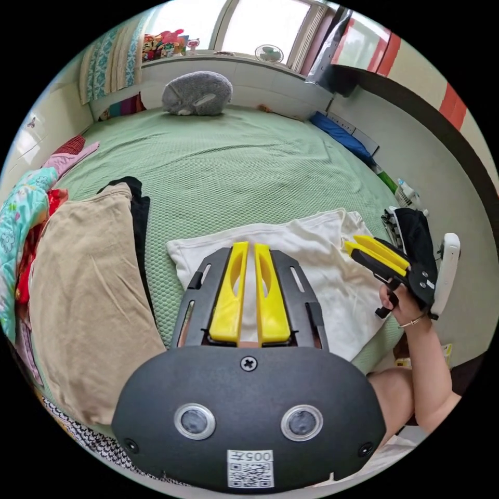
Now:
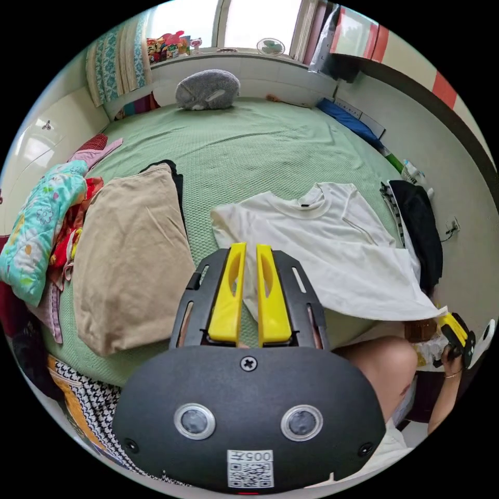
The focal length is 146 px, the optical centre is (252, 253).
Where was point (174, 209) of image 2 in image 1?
[128, 262]
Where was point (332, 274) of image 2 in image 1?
[339, 334]
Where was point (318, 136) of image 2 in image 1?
[314, 153]
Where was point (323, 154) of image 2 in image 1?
[322, 174]
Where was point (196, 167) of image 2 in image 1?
[169, 186]
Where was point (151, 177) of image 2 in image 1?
[103, 205]
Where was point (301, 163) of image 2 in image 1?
[300, 185]
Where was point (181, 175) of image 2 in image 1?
[147, 199]
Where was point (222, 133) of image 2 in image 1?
[206, 143]
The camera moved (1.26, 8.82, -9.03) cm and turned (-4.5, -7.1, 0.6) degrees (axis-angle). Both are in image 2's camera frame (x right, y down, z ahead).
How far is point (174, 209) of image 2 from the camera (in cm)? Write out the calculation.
Same point in image 1: (128, 262)
Lens distortion: too large to triangulate
Estimated depth ≈ 26.0 cm
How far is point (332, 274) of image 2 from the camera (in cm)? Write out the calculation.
Same point in image 1: (339, 334)
Lens distortion: too large to triangulate
Estimated depth ≈ 30.6 cm
